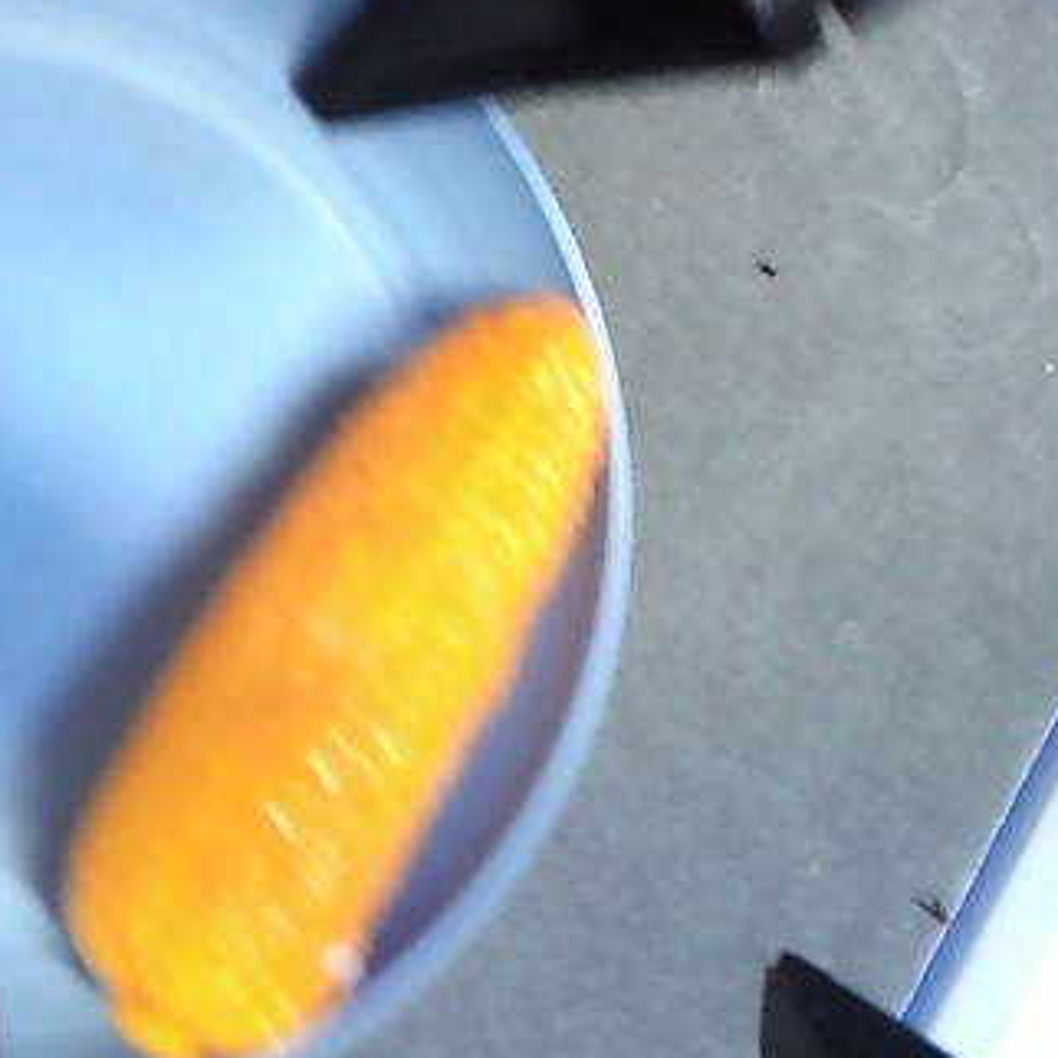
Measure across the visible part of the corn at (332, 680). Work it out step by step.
Real span ≈ 14.6 cm
Opposite edges: (139, 1046), (534, 300)
Span in pixels = √((534 - 139)² + (1046 - 300)²) = 844 px
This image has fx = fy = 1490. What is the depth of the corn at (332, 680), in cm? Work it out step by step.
Distance = focal length × real span / span in pixels = 1490 × 14.6 / 844 = 25.8 cm
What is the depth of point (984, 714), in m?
0.378
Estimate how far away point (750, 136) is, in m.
0.387
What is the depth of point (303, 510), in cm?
25.7
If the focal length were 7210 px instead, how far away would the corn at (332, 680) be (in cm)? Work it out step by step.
Distance = focal length × real span / span in pixels = 7210 × 14.6 / 844 = 124.7 cm
